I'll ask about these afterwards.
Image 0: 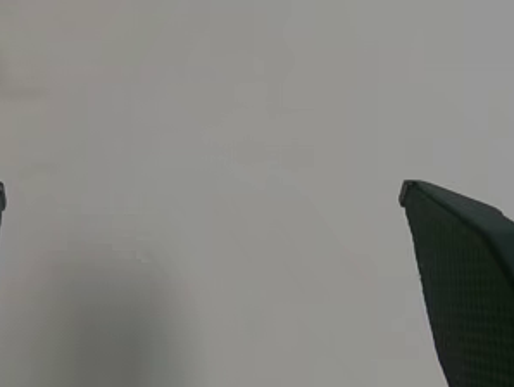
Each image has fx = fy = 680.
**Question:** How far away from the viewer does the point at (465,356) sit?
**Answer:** 0.108 meters

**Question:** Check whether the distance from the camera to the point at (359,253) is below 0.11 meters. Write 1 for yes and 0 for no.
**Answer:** 0

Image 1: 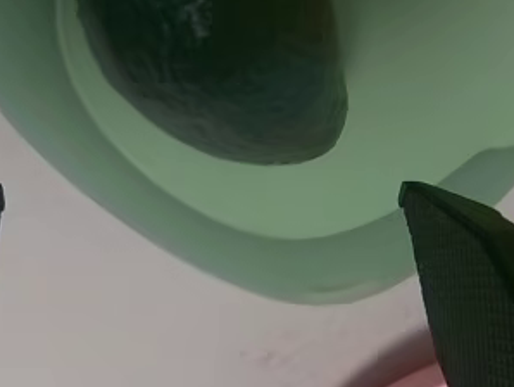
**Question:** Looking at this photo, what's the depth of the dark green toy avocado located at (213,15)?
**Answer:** 0.146 meters

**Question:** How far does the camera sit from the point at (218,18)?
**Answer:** 0.146 meters

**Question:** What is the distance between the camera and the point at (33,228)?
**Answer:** 0.201 meters

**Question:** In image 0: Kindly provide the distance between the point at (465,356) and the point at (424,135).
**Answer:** 0.179 meters

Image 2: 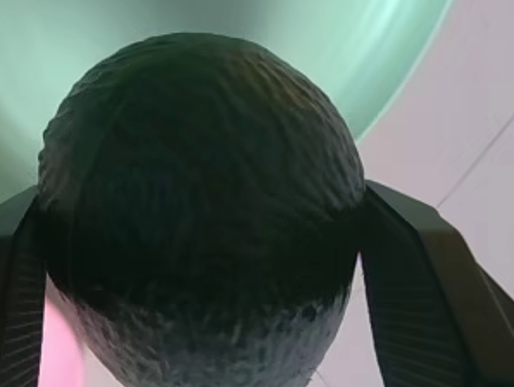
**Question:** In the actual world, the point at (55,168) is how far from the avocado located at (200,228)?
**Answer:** 0.027 meters

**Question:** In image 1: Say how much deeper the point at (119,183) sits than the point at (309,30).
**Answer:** 0.050 meters

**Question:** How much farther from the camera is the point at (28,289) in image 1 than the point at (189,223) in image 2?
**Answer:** 0.115 meters

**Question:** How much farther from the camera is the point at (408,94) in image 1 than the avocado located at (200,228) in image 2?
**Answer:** 0.134 meters

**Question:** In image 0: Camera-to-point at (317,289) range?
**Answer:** 0.208 meters

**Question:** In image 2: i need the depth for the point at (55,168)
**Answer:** 0.104 meters

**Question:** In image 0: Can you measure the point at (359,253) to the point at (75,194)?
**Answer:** 0.093 meters

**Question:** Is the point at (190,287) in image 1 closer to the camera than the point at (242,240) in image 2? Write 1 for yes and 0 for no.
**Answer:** 0

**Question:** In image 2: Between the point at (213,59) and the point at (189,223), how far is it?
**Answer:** 0.026 meters

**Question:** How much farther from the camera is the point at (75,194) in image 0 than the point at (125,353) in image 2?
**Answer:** 0.080 meters

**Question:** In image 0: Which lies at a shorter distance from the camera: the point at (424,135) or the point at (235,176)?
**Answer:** The point at (235,176)

